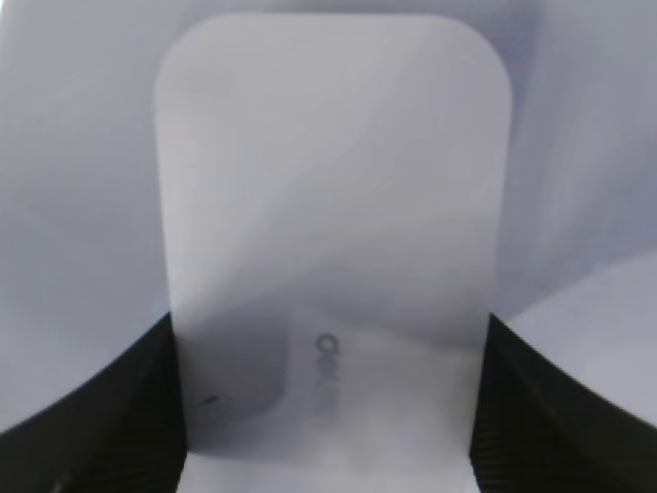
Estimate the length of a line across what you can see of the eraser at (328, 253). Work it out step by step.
Real size: about 6.0 cm
Endpoints: (165, 253), (495, 253)
Size in pixels = 495 - 165 = 330 px
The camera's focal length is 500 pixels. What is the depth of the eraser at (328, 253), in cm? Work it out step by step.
Distance from the camera = focal length * real size / size in pixels = 500 * 6.0 / 330 = 9.1 cm
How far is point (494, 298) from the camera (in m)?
0.139
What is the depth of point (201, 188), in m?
0.088
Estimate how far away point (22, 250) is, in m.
0.140
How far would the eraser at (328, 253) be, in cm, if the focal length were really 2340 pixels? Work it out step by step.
Distance from the camera = focal length * real size / size in pixels = 2340 * 6.0 / 330 = 42.5 cm
